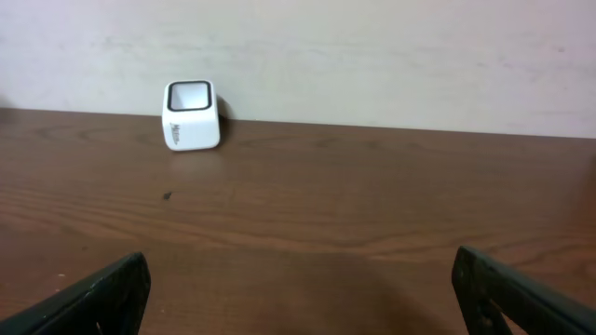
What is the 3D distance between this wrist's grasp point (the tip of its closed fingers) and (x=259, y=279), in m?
0.21

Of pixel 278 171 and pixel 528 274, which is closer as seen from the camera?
pixel 528 274

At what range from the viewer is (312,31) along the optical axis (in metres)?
0.51

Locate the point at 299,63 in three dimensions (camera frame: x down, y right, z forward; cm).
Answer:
(-18.4, 0.7, 54.0)

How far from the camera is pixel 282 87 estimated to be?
564mm

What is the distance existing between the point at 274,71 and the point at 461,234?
0.40m

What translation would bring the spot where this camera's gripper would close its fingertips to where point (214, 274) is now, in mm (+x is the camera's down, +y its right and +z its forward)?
(69, -78, 196)

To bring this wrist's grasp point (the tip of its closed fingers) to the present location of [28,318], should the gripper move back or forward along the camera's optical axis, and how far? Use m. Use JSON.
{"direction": "back", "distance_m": 0.036}

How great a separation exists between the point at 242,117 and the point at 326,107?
168 millimetres

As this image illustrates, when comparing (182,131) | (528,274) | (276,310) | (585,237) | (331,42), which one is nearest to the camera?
(276,310)

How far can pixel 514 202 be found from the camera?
39.9cm

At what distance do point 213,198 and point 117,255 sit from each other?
124mm

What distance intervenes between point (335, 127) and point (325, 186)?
0.650 feet

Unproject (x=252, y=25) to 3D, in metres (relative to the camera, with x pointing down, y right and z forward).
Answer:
(-0.240, -0.072, 0.514)

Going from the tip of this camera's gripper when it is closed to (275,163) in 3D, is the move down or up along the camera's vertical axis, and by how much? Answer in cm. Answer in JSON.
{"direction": "up", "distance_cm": 3.9}

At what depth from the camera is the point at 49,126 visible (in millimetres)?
570

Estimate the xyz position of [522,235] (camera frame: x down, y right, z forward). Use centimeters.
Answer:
(8.0, 26.3, 34.5)

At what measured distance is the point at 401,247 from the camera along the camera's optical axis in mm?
326

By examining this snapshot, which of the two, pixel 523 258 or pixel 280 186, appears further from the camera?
pixel 280 186

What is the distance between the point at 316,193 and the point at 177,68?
0.37 meters

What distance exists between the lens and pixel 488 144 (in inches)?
21.29

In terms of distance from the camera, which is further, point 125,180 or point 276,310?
point 125,180

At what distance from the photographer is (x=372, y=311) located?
0.26 meters

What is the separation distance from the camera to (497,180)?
1.449 ft

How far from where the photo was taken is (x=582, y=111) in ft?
1.76

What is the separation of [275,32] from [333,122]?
0.645 ft

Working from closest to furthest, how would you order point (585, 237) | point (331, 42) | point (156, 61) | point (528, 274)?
point (528, 274)
point (585, 237)
point (331, 42)
point (156, 61)
